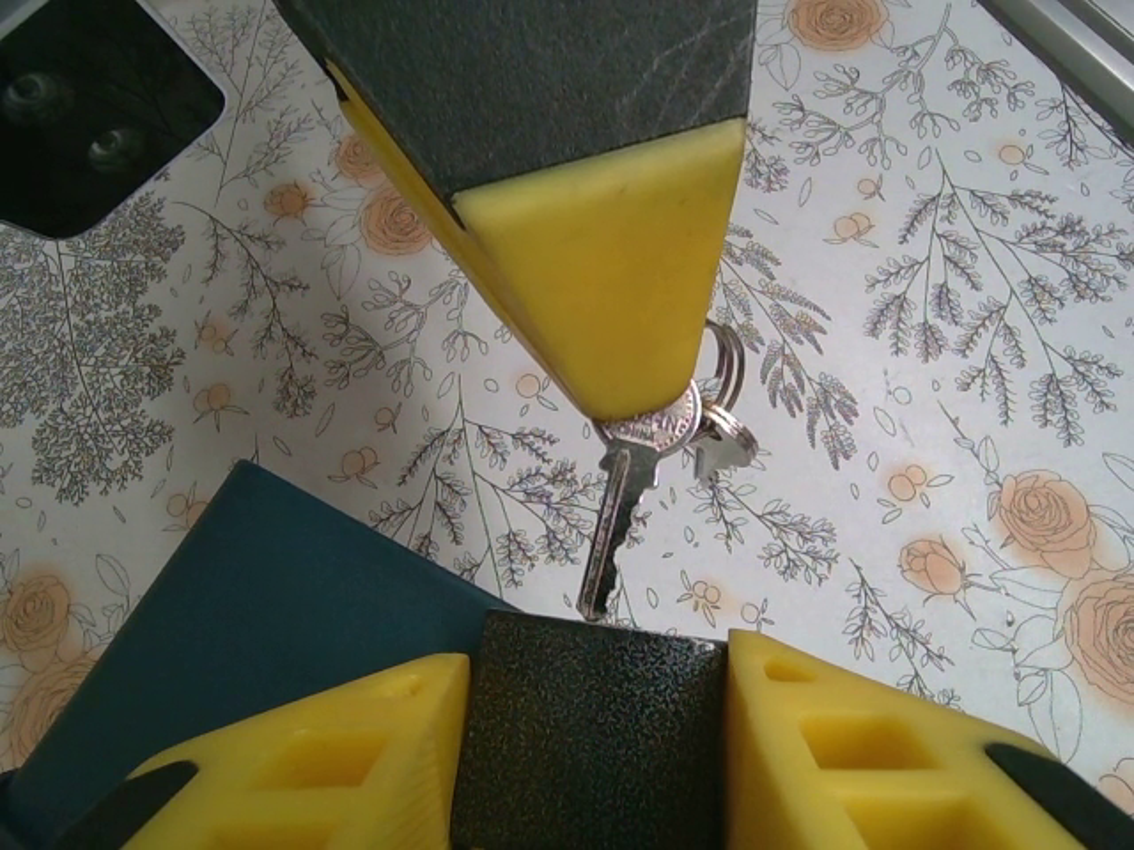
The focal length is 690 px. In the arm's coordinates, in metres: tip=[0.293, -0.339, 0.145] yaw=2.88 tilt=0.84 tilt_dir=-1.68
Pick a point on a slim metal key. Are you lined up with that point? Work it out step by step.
Slim metal key: pixel (619, 514)
Going straight down, the gripper lands at: (586, 678)
Gap right in the picture ≈ 0.005 m
Gap up in the picture ≈ 0.024 m
Picture right, in the arm's axes = (cos(yaw), sin(yaw)) = (cos(2.88), sin(2.88)) = (-0.966, 0.259)
Picture up, in the arm's axes = (-sin(yaw), cos(yaw)) = (-0.259, -0.966)
Move = gap right × picture right + gap up × picture up = 0.005 × (-0.966, 0.259) + 0.024 × (-0.259, -0.966) = (-0.011, -0.022) m
New position = tip + move = (0.293, -0.339) + (-0.011, -0.022) = (0.282, -0.361) m
Length of the move = √((-0.011)² + (-0.022)²) = 0.025 m
Lined up (within 0.02 m)? 0.025 ≥ 0.02, so no
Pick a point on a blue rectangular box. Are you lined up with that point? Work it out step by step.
Blue rectangular box: pixel (266, 604)
Going straight down, the gripper lands at: (586, 678)
Gap right in the picture ≈ -0.049 m
Gap up in the picture ≈ 0.011 m
Picture right, in the arm's axes = (cos(yaw), sin(yaw)) = (cos(2.88), sin(2.88)) = (-0.966, 0.259)
Picture up, in the arm's axes = (-sin(yaw), cos(yaw)) = (-0.259, -0.966)
Move = gap right × picture right + gap up × picture up = -0.049 × (-0.966, 0.259) + 0.011 × (-0.259, -0.966) = (0.044, -0.023) m
New position = tip + move = (0.293, -0.339) + (0.044, -0.023) = (0.337, -0.362) m
Length of the move = √(0.044² + (-0.023)²) = 0.050 m
Lined up (within 0.02 m)? 0.050 ≥ 0.02, so no
